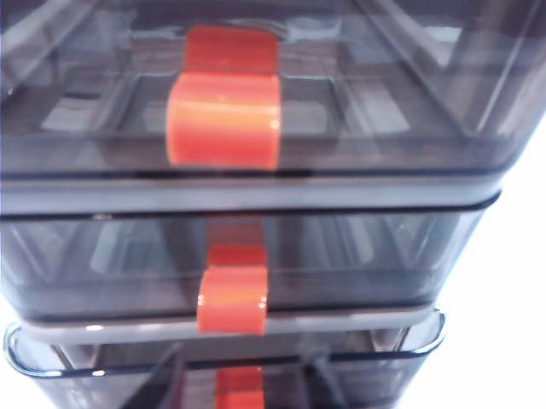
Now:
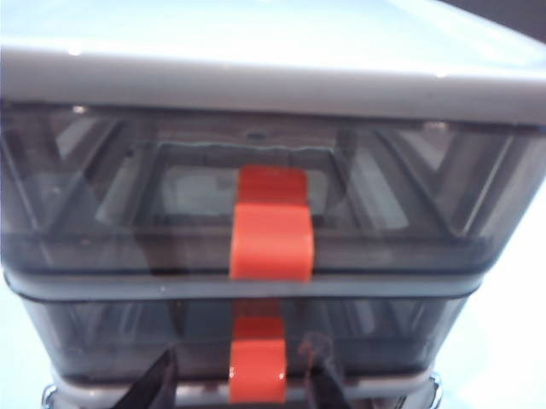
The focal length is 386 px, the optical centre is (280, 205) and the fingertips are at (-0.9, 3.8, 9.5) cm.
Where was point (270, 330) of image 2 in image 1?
[251, 258]
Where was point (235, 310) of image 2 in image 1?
[211, 237]
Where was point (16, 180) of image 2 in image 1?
out of view
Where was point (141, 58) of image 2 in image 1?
out of view
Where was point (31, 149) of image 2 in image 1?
out of view
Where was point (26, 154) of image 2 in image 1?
out of view
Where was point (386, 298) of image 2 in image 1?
[382, 211]
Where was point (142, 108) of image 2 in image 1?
out of view
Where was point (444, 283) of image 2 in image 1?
[454, 188]
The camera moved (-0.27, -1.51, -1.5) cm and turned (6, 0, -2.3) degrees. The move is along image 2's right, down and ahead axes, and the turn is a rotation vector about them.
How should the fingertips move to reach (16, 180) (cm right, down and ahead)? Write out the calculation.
In image 1: out of view, so can't triangulate
Depth ≈ 8.8 cm
Right of the camera = (x − centre x) × depth / focal length = (16 − 280) × 8.8 / 386 = -6.0 cm
Down from the camera = (y − centre y) × depth / focal length = (180 − 205) × 8.8 / 386 = -0.6 cm
Offset = (right, down, depth) − fingertips = (-6.0, -0.6, 8.8) − (-0.9, 3.8, 9.5) = (-5.1, -4.4, -0.7) cm
Between the fingers? no
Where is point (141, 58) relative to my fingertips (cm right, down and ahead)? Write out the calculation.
In image 1: out of view, so can't triangulate
Depth ≈ 7.6 cm
Right of the camera = (x − centre x) × depth / focal length = (141 − 280) × 7.6 / 386 = -2.7 cm
Down from the camera = (y − centre y) × depth / focal length = (58 − 205) × 7.6 / 386 = -2.9 cm
Offset = (right, down, depth) − fingertips = (-2.7, -2.9, 7.6) − (-0.9, 3.8, 9.5) = (-1.8, -6.7, -1.9) cm
Between the fingers? no
